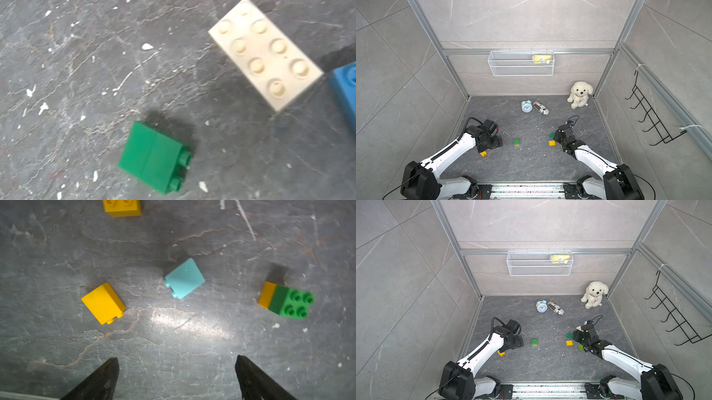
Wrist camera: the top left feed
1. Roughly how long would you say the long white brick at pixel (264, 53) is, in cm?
6.3cm
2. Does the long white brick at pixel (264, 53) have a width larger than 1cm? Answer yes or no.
yes
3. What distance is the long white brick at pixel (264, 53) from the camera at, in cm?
15.3cm
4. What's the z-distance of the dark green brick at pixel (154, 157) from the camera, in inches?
6.6in
